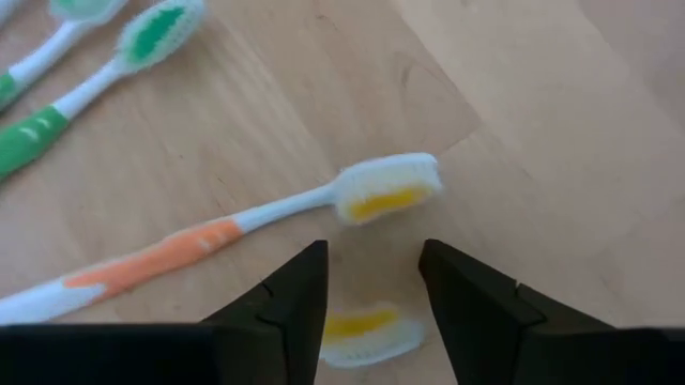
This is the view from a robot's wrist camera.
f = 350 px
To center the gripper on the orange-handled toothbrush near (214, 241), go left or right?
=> Left
